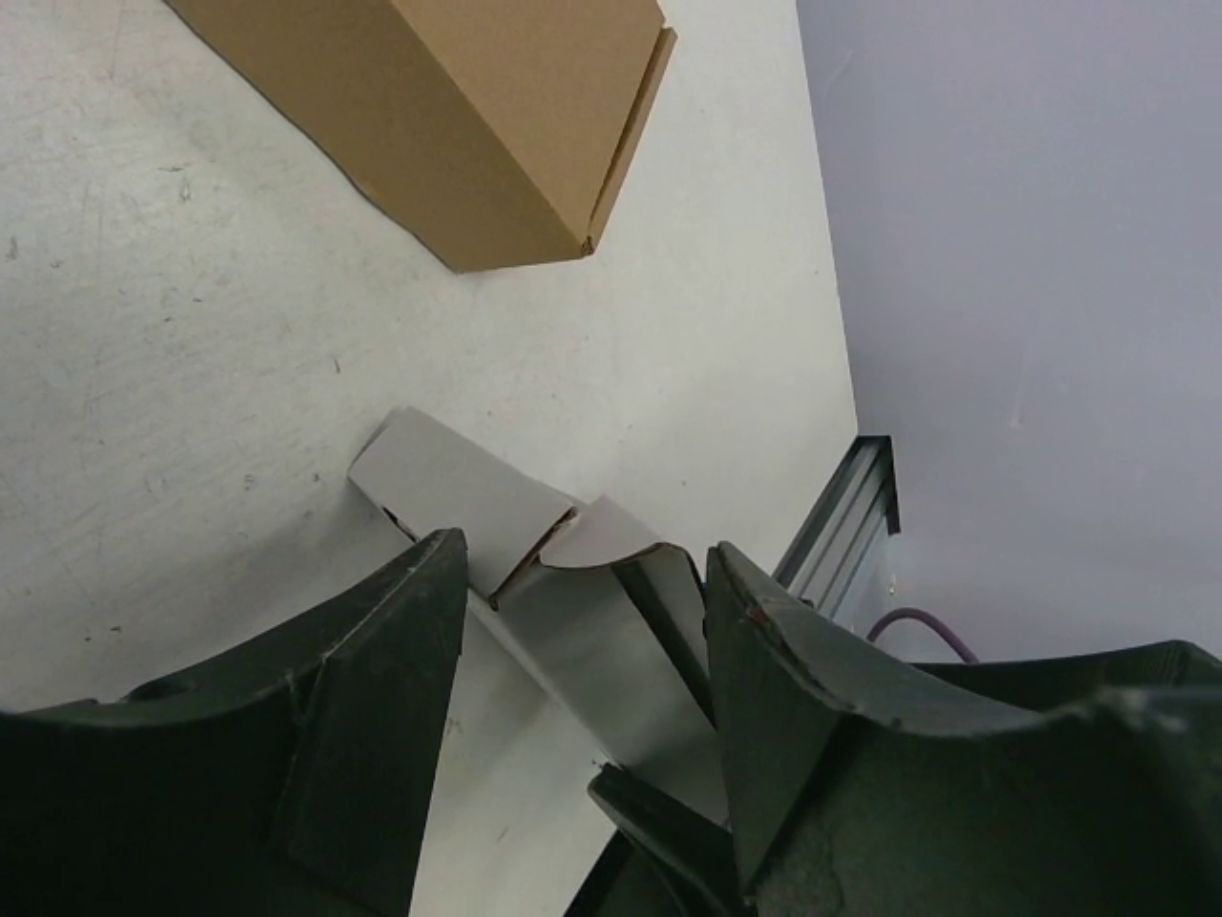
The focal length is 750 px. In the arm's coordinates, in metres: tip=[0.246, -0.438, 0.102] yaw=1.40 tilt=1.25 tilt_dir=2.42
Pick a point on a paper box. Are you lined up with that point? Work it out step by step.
Paper box: at (596, 602)
Spot straight below the gripper: (581, 553)
Offset right in the picture: about 0.008 m
Offset up in the picture: about -0.011 m
Picture right, in the arm's axes = (cos(yaw), sin(yaw)) = (cos(1.40), sin(1.40)) = (0.170, 0.985)
Picture up, in the arm's axes = (-sin(yaw), cos(yaw)) = (-0.985, 0.170)
Move = offset right * picture right + offset up * picture up = 0.008 * (0.170, 0.985) + (-0.011) * (-0.985, 0.170) = (0.012, 0.006) m
New position = tip + move = (0.246, -0.438) + (0.012, 0.006) = (0.258, -0.432) m
Length of the move = sqrt(0.012^2 + 0.006^2) = 0.013 m
Lined up (within 0.02 m)? 0.013 < 0.02, so yes
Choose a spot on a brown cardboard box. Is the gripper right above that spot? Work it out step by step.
Brown cardboard box: at (485, 119)
Spot straight below the gripper: (581, 553)
Offset right in the picture: about -0.001 m
Offset up in the picture: about 0.096 m
Picture right, in the arm's axes = (cos(yaw), sin(yaw)) = (cos(1.40), sin(1.40)) = (0.170, 0.985)
Picture up, in the arm's axes = (-sin(yaw), cos(yaw)) = (-0.985, 0.170)
Move = offset right * picture right + offset up * picture up = -0.001 * (0.170, 0.985) + 0.096 * (-0.985, 0.170) = (-0.095, 0.015) m
New position = tip + move = (0.246, -0.438) + (-0.095, 0.015) = (0.151, -0.423) m
Length of the move = sqrt((-0.095)^2 + 0.015^2) = 0.096 m
Lined up (within 0.02 m)? 0.096 >= 0.02, so no
